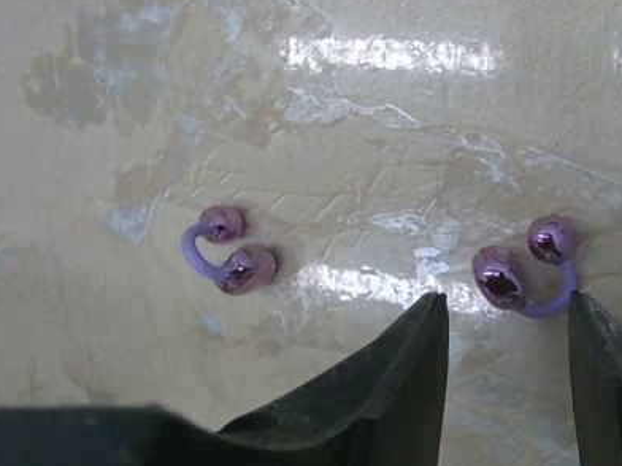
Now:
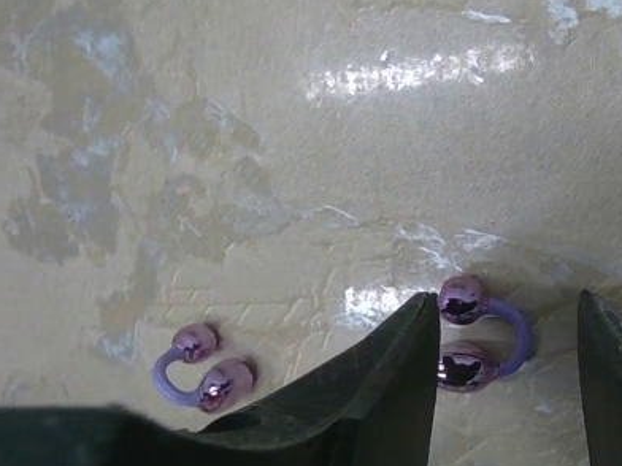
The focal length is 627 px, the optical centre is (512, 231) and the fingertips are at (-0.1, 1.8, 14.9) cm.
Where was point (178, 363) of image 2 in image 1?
[202, 239]
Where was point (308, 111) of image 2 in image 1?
[390, 10]
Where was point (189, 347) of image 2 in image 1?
[219, 226]
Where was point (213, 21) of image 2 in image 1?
out of view
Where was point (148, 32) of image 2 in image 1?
out of view
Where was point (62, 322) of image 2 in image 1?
[69, 189]
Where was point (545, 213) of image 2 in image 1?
[610, 140]
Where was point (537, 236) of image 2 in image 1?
[598, 162]
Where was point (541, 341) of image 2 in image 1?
[582, 264]
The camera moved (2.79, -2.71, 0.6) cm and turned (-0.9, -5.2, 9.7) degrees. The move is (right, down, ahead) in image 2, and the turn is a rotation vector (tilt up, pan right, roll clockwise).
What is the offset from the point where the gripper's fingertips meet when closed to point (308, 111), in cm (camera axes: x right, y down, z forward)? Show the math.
In image 1: (390, 10)
Lens distortion: small
With the camera's turn undone = (390, 10) rotated by (0.9, 5.2, -9.7) degrees = (412, 21)
Disparity in x = 412 - 308 = 104 px
Pixels from centre = 412 - 512 = -100 px
Depth = (focal length * move right - pixels from centre * move ahead) / disparity = (627 * 2.79 - (-100) * 0.6) / 104 = (1749.33 - (-60)) / 104 = 1809.33 / 104 = 17.4 cm
Right of the camera = (x - centre x) * depth / focal length = (308 - 512) * 17.4 / 627 = -5.7 cm
Down from the camera = (y - centre y) * depth / focal length = (111 - 231) * 17.4 / 627 = -3.3 cm
From the fingertips = (right, down, depth) - fingertips = (-5.7, -3.3, 17.4) - (-0.1, 1.8, 14.9) = (-5.6, -5.1, 2.5) cm
Would the fingertips close on that exact spot? no
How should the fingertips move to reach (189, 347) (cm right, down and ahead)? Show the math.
In image 1: (219, 226)
Lens distortion: small
With the camera's turn undone = (219, 226) rotated by (0.9, 5.2, -9.7) degrees = (288, 259)
Disparity in x = 288 - 189 = 99 px
Pixels from centre = 288 - 512 = -224 px
Depth = (focal length * move right - pixels from centre * move ahead) / disparity = (627 * 2.79 - (-224) * 0.6) / 99 = (1749.33 - (-134.4)) / 99 = 1883.73 / 99 = 19.0 cm
Right of the camera = (x - centre x) * depth / focal length = (189 - 512) * 19.0 / 627 = -9.8 cm
Down from the camera = (y - centre y) * depth / focal length = (347 - 231) * 19.0 / 627 = 3.5 cm
From the fingertips = (right, down, depth) - fingertips = (-9.8, 3.5, 19.0) - (-0.1, 1.8, 14.9) = (-9.7, 1.7, 4.1) cm
Would the fingertips close on that exact spot? no
